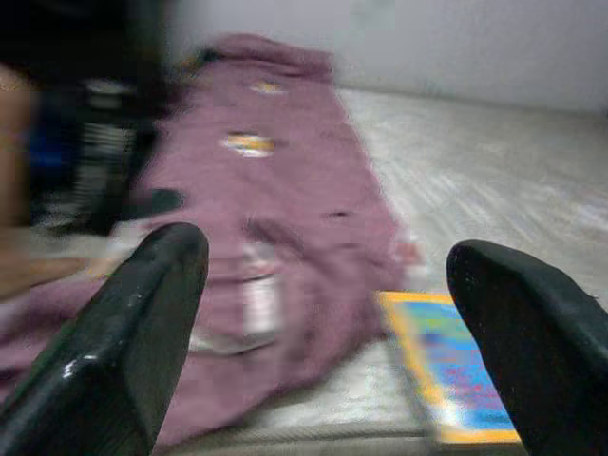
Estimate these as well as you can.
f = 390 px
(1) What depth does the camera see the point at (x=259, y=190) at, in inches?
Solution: 24.9 inches
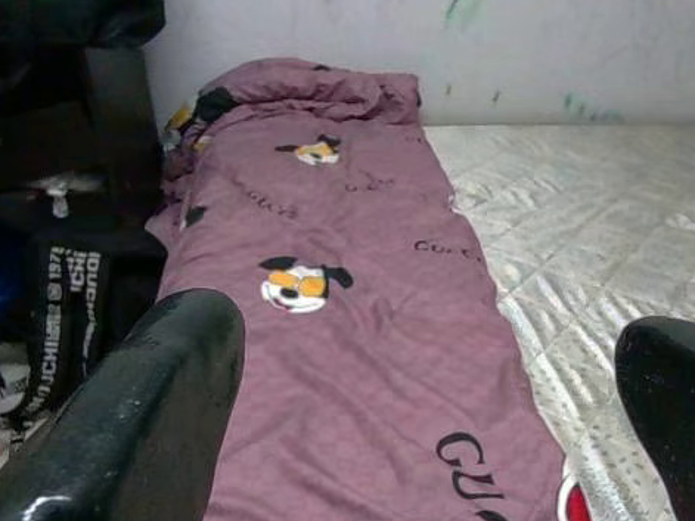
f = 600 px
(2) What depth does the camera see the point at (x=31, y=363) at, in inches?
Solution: 42.1 inches
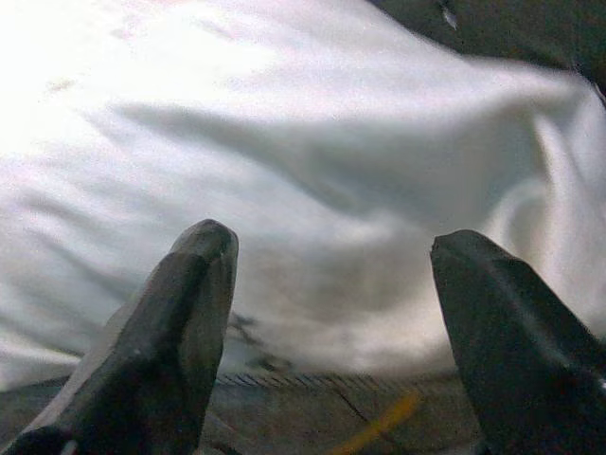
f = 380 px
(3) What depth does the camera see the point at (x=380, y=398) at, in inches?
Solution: 9.4 inches
